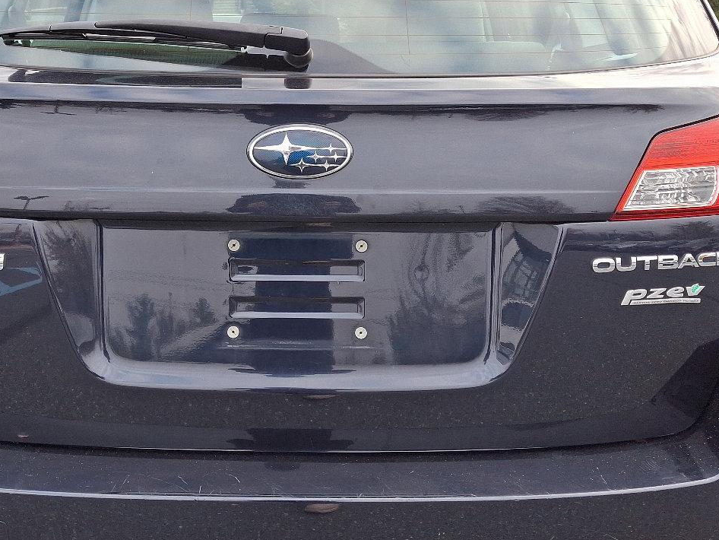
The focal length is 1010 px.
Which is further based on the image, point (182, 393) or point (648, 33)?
point (648, 33)

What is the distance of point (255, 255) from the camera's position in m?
1.62

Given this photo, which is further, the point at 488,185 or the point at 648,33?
the point at 648,33

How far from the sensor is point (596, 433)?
175cm

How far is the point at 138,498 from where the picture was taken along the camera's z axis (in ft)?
5.29

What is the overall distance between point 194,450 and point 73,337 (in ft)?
0.91

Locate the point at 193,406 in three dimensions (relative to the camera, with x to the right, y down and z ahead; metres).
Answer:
(-0.27, 0.22, 1.66)

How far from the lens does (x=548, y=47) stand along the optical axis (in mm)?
1846

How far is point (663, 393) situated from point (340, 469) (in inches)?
22.1

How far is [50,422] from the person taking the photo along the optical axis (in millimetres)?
1661

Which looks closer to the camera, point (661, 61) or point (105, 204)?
point (105, 204)

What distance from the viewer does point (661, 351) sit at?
1.74 m

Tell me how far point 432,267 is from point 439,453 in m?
0.32

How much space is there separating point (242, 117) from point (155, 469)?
0.60m

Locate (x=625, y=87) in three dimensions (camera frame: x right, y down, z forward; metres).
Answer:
(0.45, -0.31, 1.75)

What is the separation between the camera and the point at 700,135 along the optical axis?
68.5 inches

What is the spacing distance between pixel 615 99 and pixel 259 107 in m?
0.59

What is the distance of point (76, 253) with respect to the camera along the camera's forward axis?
1609 millimetres

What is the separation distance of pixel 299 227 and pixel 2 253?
486mm

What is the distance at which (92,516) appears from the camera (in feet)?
5.29

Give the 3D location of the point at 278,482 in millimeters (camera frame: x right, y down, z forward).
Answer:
(-133, 347, 1659)
